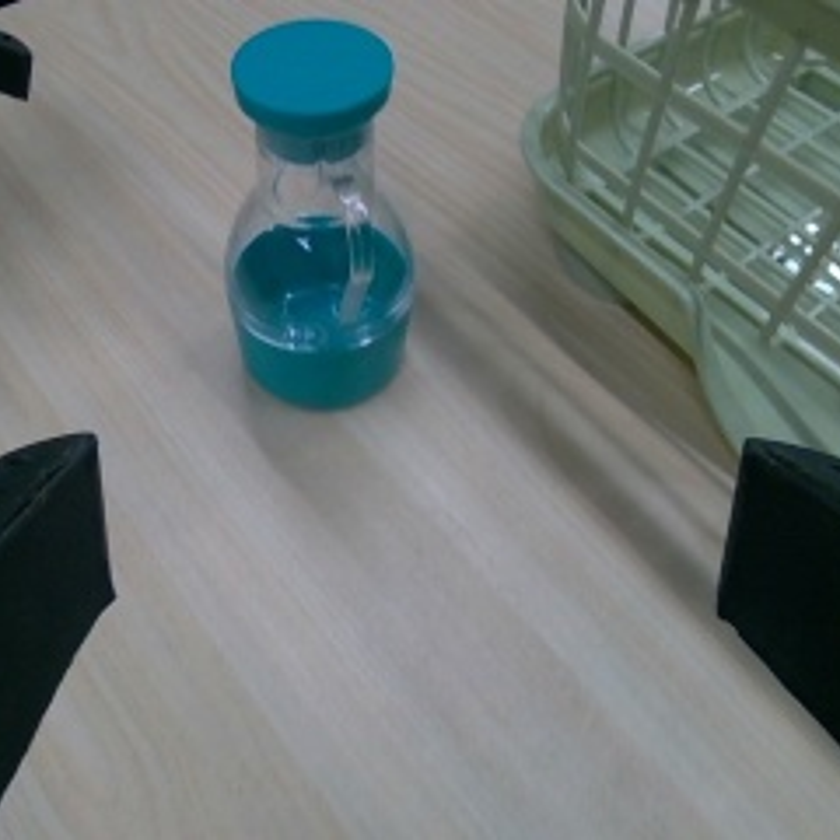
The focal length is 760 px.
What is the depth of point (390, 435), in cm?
27.3
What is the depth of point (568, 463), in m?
0.267
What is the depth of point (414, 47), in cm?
39.8
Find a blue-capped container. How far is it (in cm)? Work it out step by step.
Pixel: (320, 267)
Opposite edges: (239, 215), (393, 215)
Size in pixels = 393 − 239 = 154 px
Actual size ≈ 4.7 cm
Distance from the camera = focal length × actual size ÷ size in pixels = 760 × 4.7 ÷ 154 = 23.2 cm
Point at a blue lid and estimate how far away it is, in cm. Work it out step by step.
Pixel: (313, 68)
Opposite edges: (232, 78), (390, 78)
Size in pixels = 390 − 232 = 158 px
Actual size ≈ 4.0 cm
Distance from the camera = focal length × actual size ÷ size in pixels = 760 × 4.0 ÷ 158 = 19.2 cm
